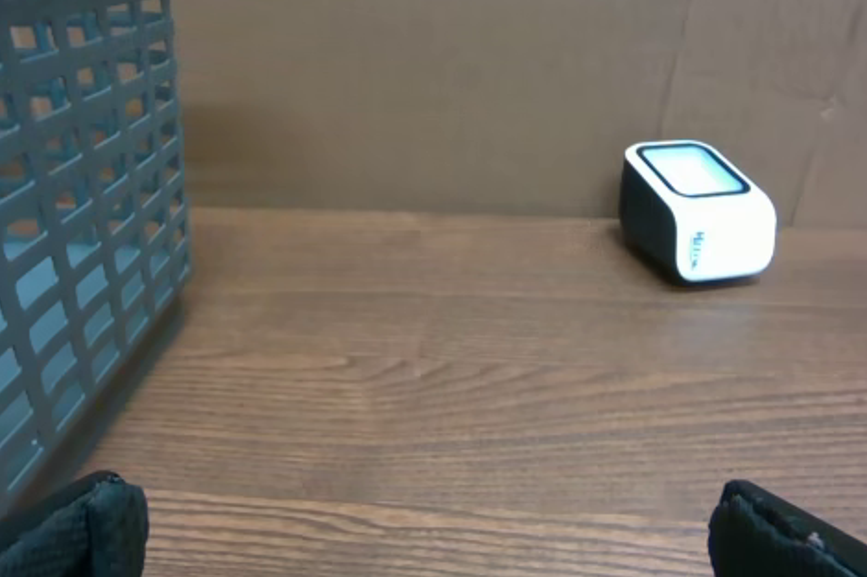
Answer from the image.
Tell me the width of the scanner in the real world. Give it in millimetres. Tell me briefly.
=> About 125 millimetres, judging by the image.
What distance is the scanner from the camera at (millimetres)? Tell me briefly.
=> 460 millimetres, roughly.
